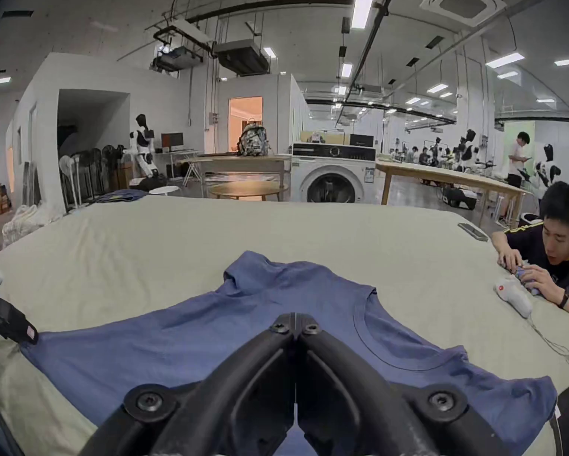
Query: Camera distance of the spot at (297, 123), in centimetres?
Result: Close to 691.2 cm.
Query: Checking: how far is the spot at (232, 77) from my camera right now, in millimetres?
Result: 5552 mm or so.
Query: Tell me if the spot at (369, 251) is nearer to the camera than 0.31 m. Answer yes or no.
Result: no
